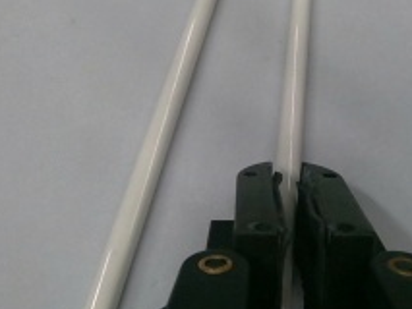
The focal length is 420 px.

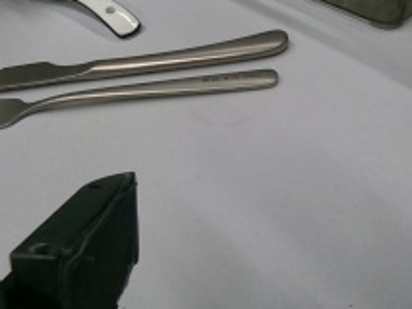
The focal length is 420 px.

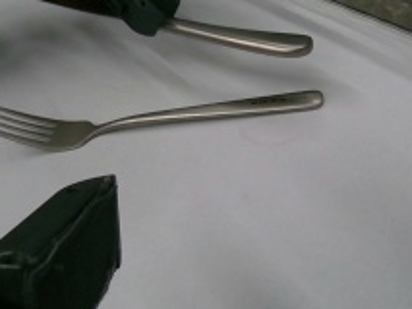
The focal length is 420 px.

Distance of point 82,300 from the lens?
About 75 millimetres.
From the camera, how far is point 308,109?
About 217 millimetres.
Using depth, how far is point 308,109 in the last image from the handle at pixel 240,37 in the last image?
About 51 millimetres.
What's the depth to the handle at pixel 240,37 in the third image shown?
About 215 millimetres.
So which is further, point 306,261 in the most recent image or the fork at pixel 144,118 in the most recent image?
The fork at pixel 144,118 in the most recent image.
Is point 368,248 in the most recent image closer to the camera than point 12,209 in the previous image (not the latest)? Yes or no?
Yes.
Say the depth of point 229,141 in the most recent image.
About 218 millimetres.
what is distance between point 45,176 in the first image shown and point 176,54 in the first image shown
About 51 millimetres.
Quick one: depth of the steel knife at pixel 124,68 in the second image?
About 234 millimetres.
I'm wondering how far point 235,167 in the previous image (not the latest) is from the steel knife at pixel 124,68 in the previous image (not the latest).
About 94 millimetres.
